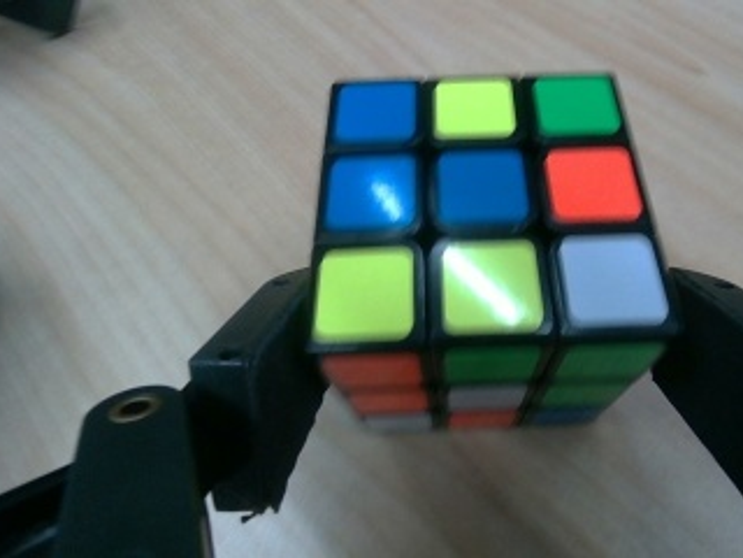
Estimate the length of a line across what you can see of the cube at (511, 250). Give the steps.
Physical size ≈ 4.9 cm
Edge pixels: (313, 259), (658, 245)
Size in pixels = √((658 - 313)² + (259 - 245)²) = 345 px
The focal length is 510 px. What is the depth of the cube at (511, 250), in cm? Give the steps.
Depth = focal length · physical size / size in pixels = 510 · 4.9 / 345 = 7.2 cm
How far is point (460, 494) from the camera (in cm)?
11.4
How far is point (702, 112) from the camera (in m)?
0.168
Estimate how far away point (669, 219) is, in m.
0.148
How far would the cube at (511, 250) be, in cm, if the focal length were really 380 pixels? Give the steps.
Depth = focal length · physical size / size in pixels = 380 · 4.9 / 345 = 5.4 cm
